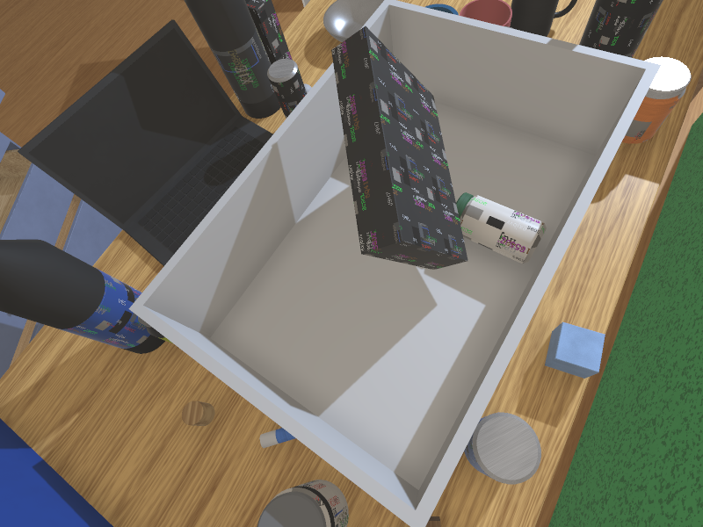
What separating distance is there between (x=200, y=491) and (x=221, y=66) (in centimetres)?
68.6

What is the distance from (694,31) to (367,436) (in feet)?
2.956

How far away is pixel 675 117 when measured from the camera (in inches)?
25.83

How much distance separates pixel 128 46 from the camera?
2.059 meters

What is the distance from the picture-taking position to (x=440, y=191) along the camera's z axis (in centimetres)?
54.4

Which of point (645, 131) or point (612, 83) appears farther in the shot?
point (645, 131)

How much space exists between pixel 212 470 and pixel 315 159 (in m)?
0.486

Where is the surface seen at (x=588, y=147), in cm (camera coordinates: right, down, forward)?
(38.1, -18.7, 64.3)

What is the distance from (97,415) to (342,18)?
894 mm

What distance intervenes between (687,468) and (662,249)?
0.697 meters

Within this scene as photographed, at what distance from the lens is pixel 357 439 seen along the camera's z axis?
0.537 metres

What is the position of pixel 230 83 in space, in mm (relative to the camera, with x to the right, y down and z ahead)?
(-226, -338, 749)

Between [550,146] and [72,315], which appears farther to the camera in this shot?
[550,146]

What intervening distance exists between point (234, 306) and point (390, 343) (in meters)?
0.261

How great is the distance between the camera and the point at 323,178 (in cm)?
70.5

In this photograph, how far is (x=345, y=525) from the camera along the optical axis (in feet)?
1.591

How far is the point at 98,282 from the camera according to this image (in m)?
0.512

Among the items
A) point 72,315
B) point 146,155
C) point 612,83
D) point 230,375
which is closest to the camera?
point 230,375

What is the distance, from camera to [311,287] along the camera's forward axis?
25.15 inches

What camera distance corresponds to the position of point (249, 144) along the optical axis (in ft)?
2.543

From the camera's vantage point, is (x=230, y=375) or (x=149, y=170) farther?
(x=149, y=170)

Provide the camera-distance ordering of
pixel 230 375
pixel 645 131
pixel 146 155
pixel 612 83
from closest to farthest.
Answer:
pixel 230 375 → pixel 612 83 → pixel 645 131 → pixel 146 155

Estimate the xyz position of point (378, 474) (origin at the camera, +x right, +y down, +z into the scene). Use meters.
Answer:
(0.027, 0.216, 0.409)
